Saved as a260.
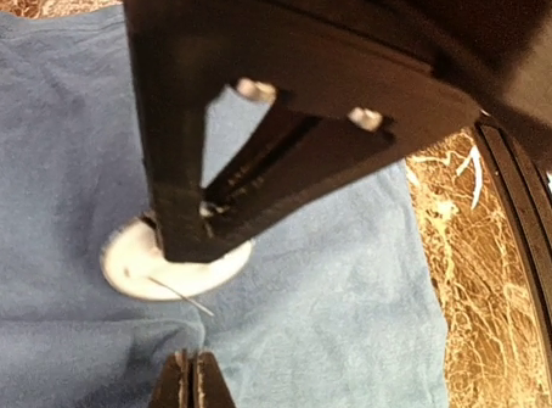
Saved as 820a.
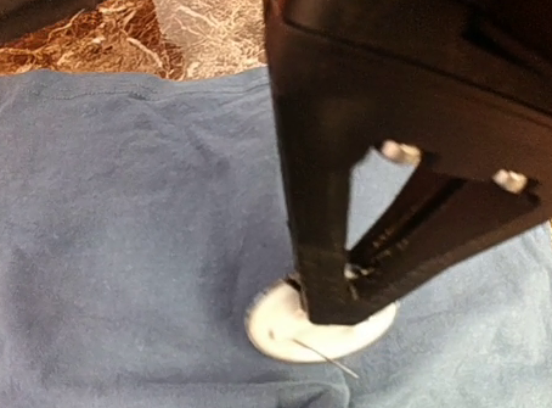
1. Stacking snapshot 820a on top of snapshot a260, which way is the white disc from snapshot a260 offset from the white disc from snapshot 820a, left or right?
left
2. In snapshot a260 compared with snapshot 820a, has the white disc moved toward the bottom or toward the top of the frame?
toward the top
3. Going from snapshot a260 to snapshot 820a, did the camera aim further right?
no
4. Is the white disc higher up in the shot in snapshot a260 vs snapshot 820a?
yes
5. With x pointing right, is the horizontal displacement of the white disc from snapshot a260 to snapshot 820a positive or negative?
positive
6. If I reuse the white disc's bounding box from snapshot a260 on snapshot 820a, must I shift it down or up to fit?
down
